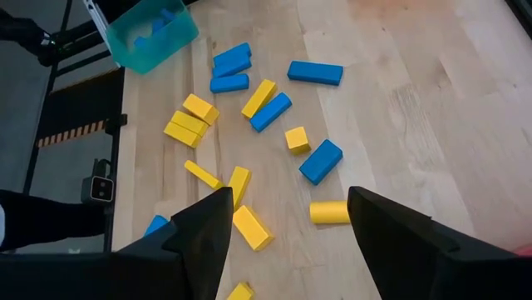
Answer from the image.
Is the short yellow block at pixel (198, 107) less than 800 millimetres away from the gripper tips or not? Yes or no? yes
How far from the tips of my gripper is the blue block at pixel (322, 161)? Estimated at 282 millimetres.
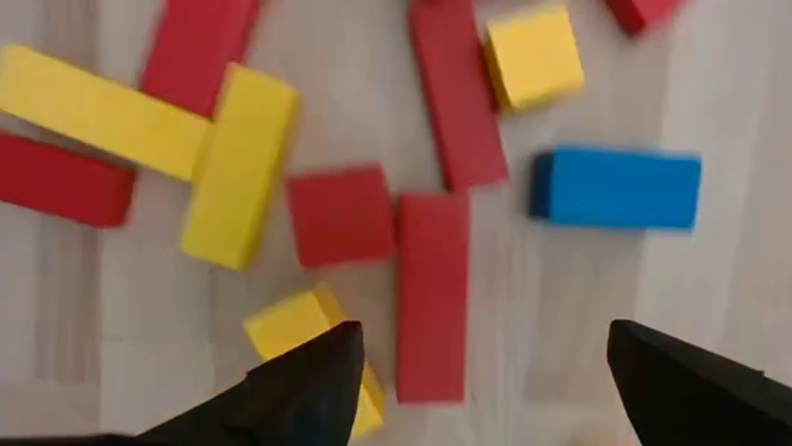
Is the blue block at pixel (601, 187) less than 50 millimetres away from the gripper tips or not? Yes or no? no
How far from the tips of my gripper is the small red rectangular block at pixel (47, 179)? Estimated at 181 millimetres.
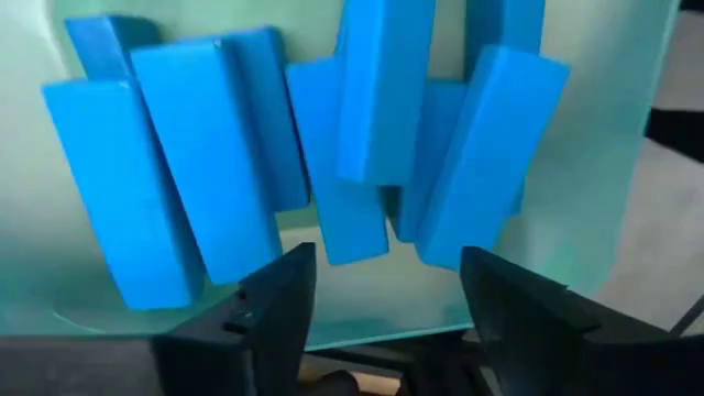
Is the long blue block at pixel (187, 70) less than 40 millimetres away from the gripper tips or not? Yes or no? no
